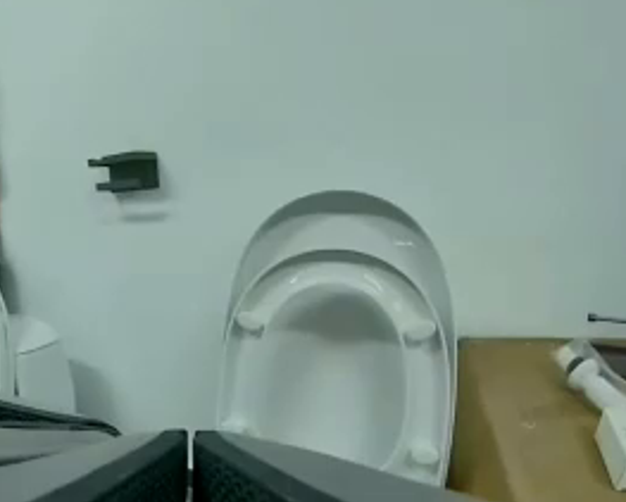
Find the seat. Give the pixel, then the depth in centimetres.

(341,331), 59 centimeters

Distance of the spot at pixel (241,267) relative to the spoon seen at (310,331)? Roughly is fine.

Not in this picture.

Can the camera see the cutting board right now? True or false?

False.

How far away from the viewer does the spot at pixel (384,177) sit? Roughly is fine.

80 centimeters.

